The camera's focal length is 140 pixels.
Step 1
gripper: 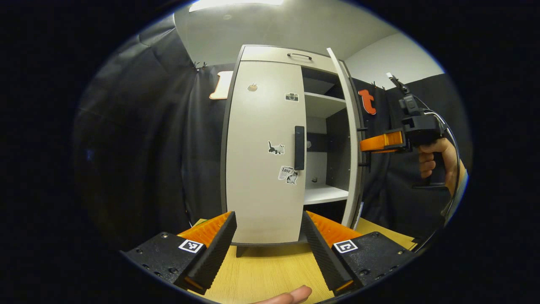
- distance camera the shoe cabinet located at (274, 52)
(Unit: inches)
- 17.3 inches.
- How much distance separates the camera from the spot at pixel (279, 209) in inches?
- 16.1 inches.
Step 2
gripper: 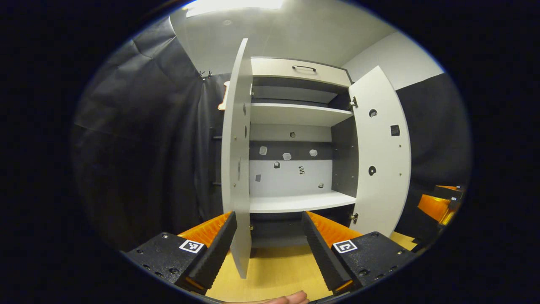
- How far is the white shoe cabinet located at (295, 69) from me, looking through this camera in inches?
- 17.5 inches.
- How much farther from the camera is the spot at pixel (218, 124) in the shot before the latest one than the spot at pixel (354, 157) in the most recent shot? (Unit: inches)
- 10.0 inches.
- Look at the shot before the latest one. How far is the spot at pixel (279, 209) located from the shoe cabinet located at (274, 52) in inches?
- 28.2 inches.
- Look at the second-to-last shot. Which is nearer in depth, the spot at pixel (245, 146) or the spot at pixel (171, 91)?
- The spot at pixel (245, 146).
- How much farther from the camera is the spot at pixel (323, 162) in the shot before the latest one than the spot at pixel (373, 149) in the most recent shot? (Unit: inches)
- 12.9 inches.
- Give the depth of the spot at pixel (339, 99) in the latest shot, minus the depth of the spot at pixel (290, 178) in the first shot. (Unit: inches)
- 8.2 inches.
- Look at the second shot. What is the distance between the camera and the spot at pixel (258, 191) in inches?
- 30.1 inches.
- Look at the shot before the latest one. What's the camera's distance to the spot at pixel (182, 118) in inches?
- 29.1 inches.
